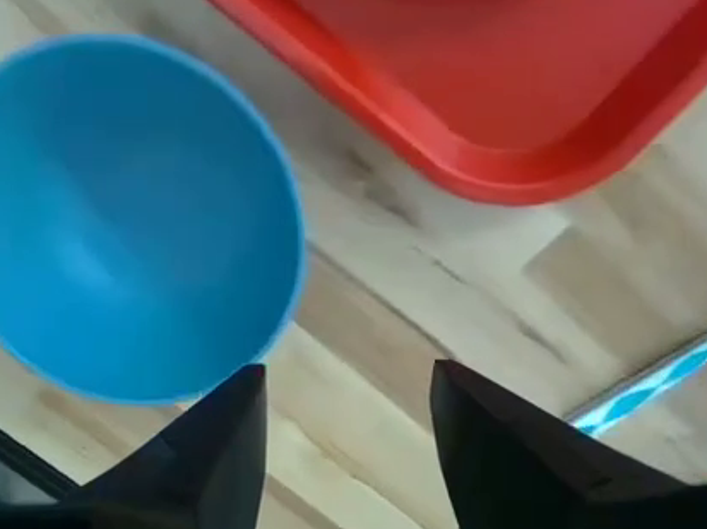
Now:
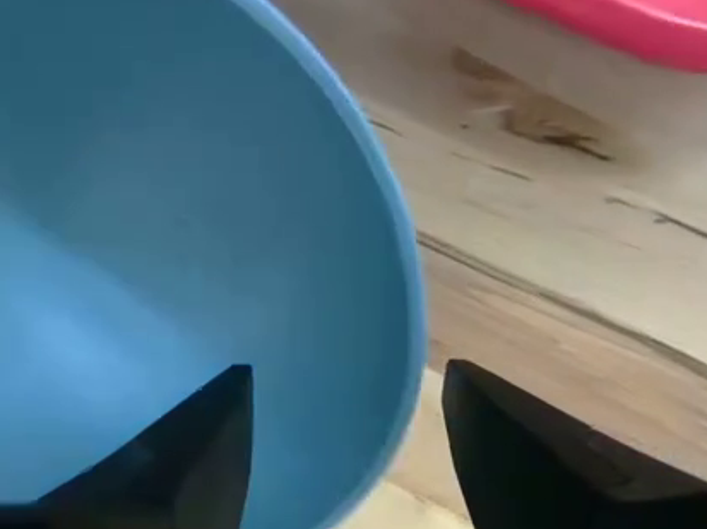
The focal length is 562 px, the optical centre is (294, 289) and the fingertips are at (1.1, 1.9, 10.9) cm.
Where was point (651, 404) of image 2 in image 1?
[418, 370]
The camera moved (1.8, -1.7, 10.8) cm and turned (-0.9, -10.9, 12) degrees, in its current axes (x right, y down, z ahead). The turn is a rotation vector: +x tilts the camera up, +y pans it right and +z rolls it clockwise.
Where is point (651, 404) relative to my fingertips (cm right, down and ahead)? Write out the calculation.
Same point in image 1: (418, 370)
Lens distortion: small
With the camera's turn undone = (418, 370) rotated by (0.9, 10.9, -12) degrees = (550, 325)
Parallax in x = 550 − 651 = -101 px
Pixels from centre = 550 − 294 = 256 px
Depth = (focal length × move right − pixels from centre × move ahead) ÷ parallax = (562 × 1.8 − 256 × 10.8) ÷ (-101) = (1011.6 − 2764.8) ÷ (-101) = -1753.2 ÷ (-101) = 17.4 cm
Right of the camera = (x − centre x) × depth ÷ focal length = (651 − 294) × 17.4 ÷ 562 = 11.1 cm
Down from the camera = (y − centre y) × depth ÷ focal length = (404 − 289) × 17.4 ÷ 562 = 3.6 cm
From the fingertips = (right, down, depth) − fingertips = (11.1, 3.6, 17.4) − (1.1, 1.9, 10.9) = (10.0, 1.7, 6.5) cm
Is that point where the fingertips would close? no
